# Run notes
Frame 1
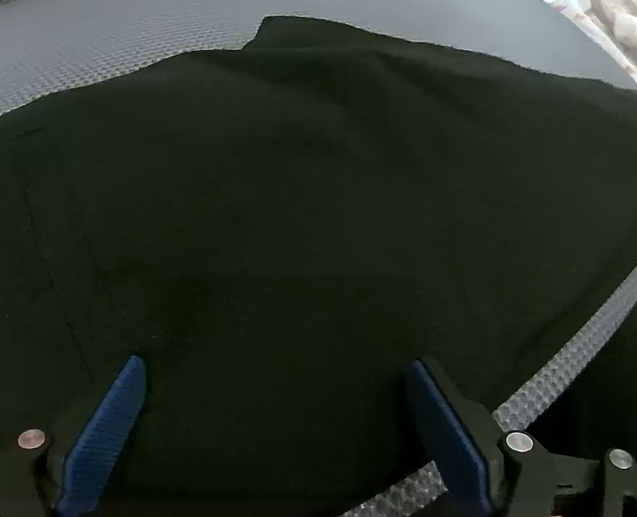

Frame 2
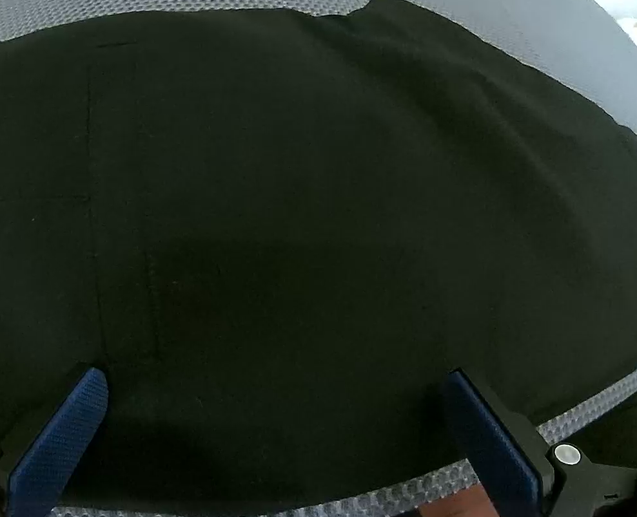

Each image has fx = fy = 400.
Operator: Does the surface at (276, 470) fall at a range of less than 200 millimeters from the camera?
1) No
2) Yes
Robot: 2
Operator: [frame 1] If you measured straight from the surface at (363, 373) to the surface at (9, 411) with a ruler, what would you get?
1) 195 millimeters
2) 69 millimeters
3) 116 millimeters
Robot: 3
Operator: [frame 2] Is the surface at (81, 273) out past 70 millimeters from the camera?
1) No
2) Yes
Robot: 2
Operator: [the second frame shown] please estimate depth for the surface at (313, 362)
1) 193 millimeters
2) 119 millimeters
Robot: 2
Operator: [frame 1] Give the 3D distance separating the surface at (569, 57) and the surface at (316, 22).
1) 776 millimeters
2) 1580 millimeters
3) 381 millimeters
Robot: 3
